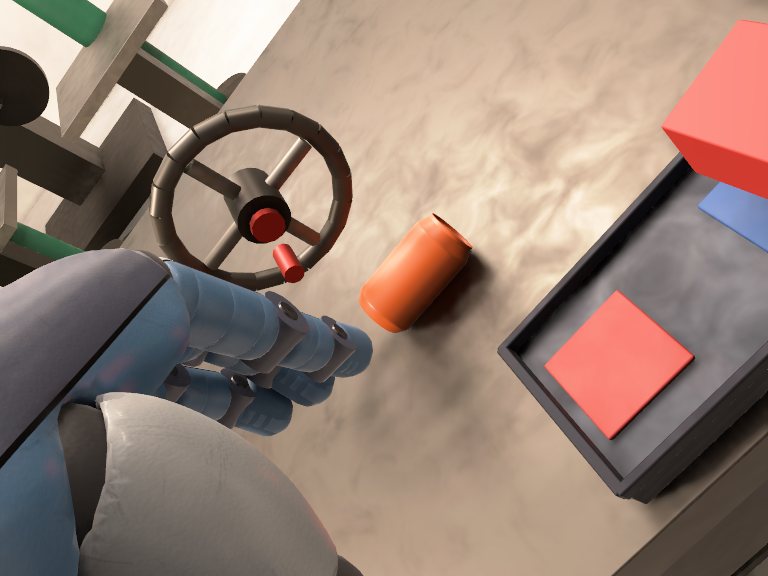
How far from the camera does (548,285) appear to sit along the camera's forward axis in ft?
2.064

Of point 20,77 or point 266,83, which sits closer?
point 266,83

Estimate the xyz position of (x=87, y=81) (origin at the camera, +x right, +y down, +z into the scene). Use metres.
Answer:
(-1.082, -0.754, 2.496)

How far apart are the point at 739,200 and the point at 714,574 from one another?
31.7cm

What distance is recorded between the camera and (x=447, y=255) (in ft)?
2.200

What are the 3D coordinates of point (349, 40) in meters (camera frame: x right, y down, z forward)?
(-0.054, -0.388, 1.071)

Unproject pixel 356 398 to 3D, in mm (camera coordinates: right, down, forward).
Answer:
(-30, 120, 744)

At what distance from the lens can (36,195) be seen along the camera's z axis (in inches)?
208.91

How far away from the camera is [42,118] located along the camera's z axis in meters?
4.053

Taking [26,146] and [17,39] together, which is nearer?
[26,146]

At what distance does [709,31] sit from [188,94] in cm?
242.2

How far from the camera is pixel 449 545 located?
59.3cm

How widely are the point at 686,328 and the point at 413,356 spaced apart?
0.951ft

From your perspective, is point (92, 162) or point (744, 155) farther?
point (92, 162)

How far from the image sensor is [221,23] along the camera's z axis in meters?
4.060

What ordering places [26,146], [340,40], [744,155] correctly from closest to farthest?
[744,155] < [340,40] < [26,146]

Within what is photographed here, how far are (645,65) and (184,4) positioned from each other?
470.9 centimetres

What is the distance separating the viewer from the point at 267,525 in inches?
3.17

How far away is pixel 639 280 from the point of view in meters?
0.534

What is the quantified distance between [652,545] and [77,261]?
488 millimetres

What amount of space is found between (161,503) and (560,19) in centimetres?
78.8

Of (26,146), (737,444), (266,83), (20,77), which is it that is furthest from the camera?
(26,146)

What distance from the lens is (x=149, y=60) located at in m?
2.612
